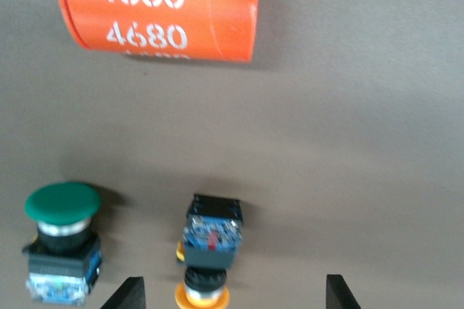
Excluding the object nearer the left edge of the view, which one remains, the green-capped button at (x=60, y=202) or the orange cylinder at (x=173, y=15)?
the orange cylinder

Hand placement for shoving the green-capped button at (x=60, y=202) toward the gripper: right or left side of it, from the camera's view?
left

